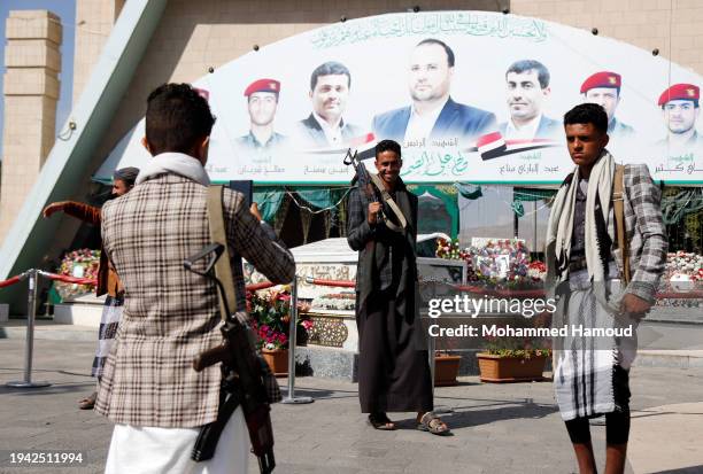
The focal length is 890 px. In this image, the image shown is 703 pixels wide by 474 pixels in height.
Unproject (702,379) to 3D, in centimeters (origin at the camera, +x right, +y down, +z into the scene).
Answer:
(399, 162, 1016)

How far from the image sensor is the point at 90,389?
812cm

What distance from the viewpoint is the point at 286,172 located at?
18312 mm

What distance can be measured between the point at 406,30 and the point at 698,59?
5853 mm

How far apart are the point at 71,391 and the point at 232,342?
5983 mm

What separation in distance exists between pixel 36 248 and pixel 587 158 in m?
17.1

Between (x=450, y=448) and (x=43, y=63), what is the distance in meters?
17.2

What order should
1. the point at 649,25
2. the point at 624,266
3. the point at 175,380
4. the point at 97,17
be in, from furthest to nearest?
the point at 97,17, the point at 649,25, the point at 624,266, the point at 175,380

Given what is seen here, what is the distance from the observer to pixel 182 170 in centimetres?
262

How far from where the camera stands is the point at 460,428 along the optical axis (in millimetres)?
6391

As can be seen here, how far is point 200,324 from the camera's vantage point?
99.4 inches

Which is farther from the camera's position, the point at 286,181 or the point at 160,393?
the point at 286,181

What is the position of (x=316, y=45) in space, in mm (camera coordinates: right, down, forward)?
(-737, -4036, 18797)

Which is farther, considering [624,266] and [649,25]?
[649,25]

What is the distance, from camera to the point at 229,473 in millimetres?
2533

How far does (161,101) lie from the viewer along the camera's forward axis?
2.69 metres

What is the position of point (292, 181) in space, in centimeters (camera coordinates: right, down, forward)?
(-121, -113, 1825)

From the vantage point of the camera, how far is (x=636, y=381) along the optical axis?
973cm

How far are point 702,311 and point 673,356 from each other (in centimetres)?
72

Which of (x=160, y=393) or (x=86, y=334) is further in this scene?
(x=86, y=334)

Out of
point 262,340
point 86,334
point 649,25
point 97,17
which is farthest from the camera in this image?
point 97,17

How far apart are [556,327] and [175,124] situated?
2299 mm

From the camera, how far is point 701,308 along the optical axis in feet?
37.6
